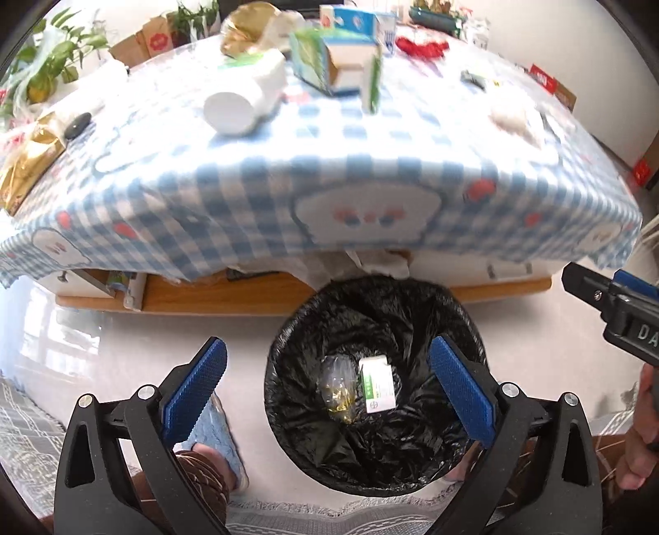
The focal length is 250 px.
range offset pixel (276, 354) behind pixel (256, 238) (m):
0.08
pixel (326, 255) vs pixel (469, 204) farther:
pixel (326, 255)
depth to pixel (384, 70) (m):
0.20
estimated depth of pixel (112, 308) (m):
0.40
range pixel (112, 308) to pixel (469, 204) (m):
0.63
